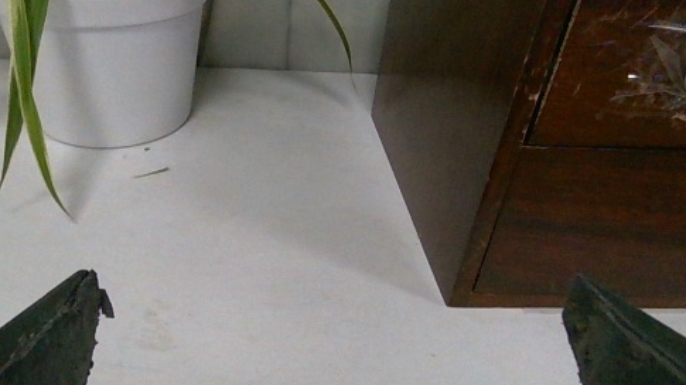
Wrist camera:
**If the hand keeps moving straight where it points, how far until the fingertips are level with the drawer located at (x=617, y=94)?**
Roughly 16.4 cm.

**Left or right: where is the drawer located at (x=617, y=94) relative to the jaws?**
Right.

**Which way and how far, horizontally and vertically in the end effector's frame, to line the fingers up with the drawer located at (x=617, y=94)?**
Right by 14.7 cm, down by 2.4 cm.

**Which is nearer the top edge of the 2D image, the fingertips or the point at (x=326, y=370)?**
The fingertips.

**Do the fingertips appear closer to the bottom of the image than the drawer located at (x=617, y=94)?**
Yes.

